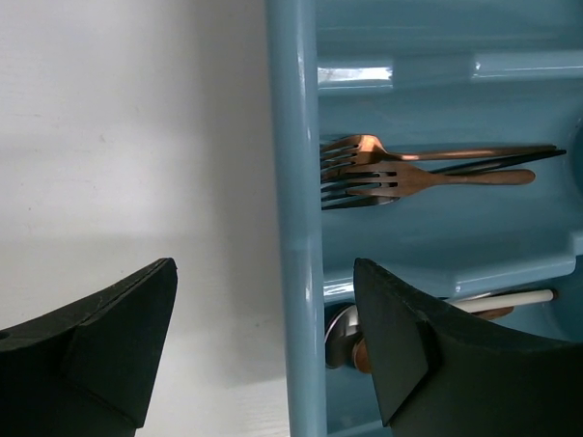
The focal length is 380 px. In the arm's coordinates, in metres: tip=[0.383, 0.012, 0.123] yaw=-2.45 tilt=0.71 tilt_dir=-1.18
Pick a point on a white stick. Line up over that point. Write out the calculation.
White stick: at (515, 299)
Where the gripper would land: (227, 215)
Error right in the picture ≈ 0.241 m
Error up in the picture ≈ -0.085 m
Picture right, in the arm's axes = (cos(yaw), sin(yaw)) = (cos(-2.45), sin(-2.45)) = (-0.770, -0.638)
Picture up, in the arm's axes = (-sin(yaw), cos(yaw)) = (0.638, -0.770)
Move = error right · picture right + error up · picture up = 0.241 · (-0.770, -0.638) + (-0.085) · (0.638, -0.770) = (-0.240, -0.088) m
New position = tip + move = (0.383, 0.012) + (-0.240, -0.088) = (0.143, -0.076) m
Length of the move = √((-0.240)² + (-0.088)²) = 0.256 m
Lined up before moving (within 0.02 m)? 0.256 ≥ 0.02, so no
